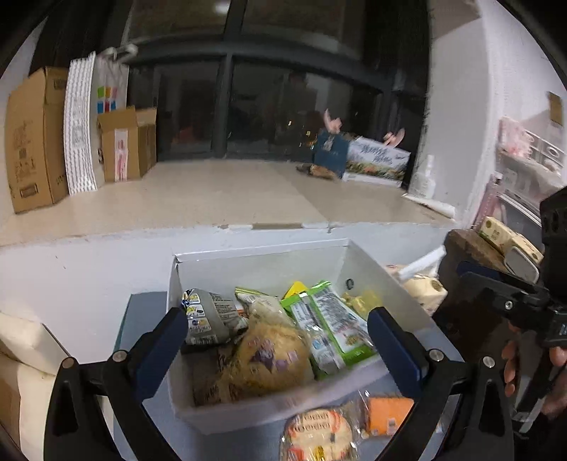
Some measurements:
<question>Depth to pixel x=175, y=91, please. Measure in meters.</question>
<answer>About 0.585 m.</answer>
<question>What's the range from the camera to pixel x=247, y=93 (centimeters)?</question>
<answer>About 67.1 cm.</answer>
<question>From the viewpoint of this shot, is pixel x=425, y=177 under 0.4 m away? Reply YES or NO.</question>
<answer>NO.</answer>
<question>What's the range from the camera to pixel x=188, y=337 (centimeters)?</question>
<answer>About 21.4 cm.</answer>
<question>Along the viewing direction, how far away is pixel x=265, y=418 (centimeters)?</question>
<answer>About 17.5 cm.</answer>
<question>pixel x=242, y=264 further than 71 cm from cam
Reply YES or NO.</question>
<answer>NO.</answer>
